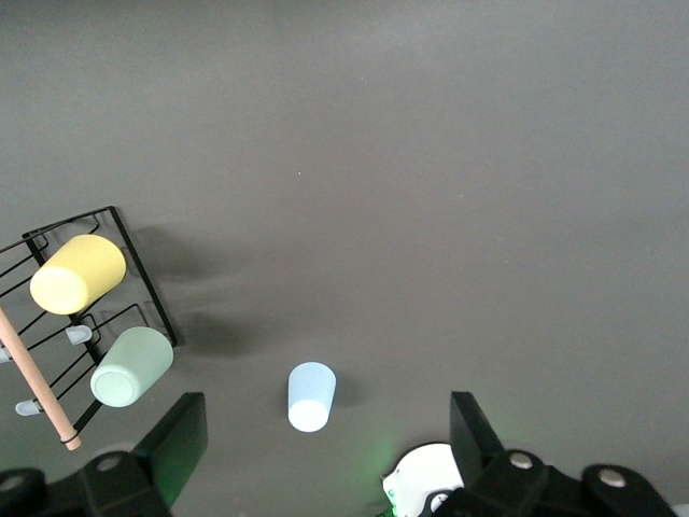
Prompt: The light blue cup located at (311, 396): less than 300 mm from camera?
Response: no

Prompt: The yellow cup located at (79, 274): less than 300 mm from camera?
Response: no

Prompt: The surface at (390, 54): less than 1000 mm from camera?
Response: yes

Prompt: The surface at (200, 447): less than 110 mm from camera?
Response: no

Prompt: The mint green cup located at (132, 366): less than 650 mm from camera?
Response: yes

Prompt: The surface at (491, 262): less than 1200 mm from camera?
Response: yes

